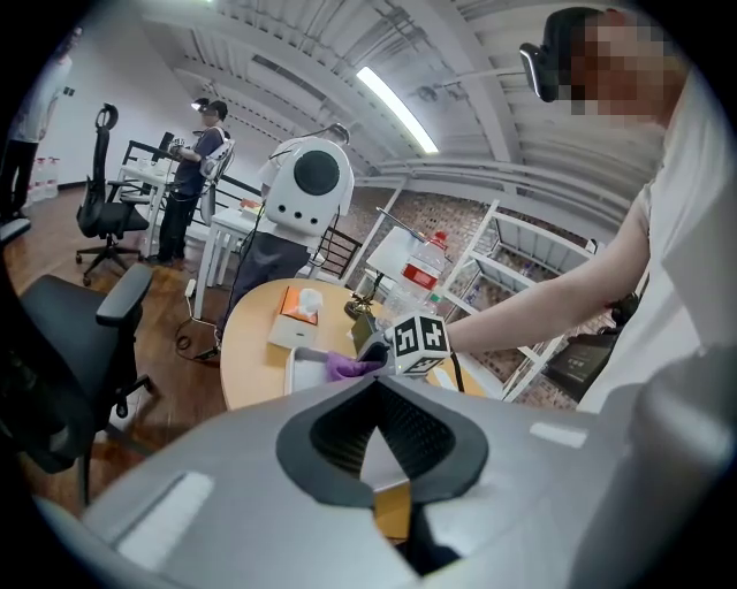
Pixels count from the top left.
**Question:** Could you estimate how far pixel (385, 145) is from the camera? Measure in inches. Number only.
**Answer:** 105.4

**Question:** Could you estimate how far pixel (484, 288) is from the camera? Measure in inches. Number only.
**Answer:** 69.1

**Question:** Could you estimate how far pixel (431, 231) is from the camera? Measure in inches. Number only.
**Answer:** 98.9

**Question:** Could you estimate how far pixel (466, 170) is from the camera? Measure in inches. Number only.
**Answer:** 73.9

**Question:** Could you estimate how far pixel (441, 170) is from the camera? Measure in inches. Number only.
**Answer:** 86.5

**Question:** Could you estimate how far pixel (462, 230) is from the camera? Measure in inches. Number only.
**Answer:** 84.4

